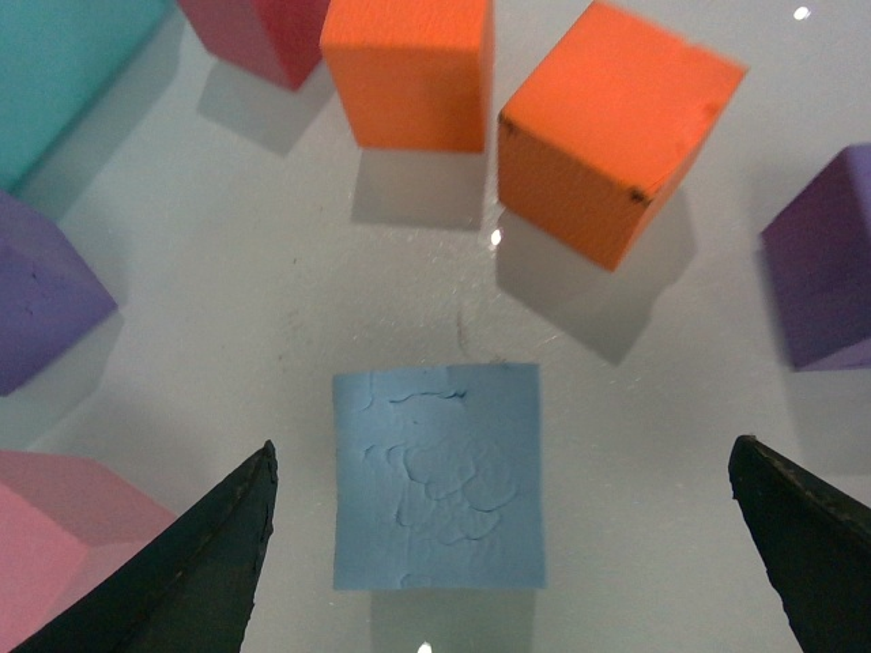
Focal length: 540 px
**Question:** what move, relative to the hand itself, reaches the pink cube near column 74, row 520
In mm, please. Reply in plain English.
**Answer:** To get to the pink cube near column 74, row 520: 118mm to the left, 61mm down and 36mm forward.

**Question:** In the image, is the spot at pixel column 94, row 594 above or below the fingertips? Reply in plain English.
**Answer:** In the image, the spot at pixel column 94, row 594 is below the fingertips.

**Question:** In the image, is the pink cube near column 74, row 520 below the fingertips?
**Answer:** Yes.

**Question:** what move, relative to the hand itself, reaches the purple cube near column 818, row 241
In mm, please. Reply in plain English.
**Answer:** To get to the purple cube near column 818, row 241: 125mm to the right, 3mm up and 103mm forward.

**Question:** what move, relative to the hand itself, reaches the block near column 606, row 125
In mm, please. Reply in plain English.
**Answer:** To get to the block near column 606, row 125: 49mm to the right, 39mm up and 117mm forward.

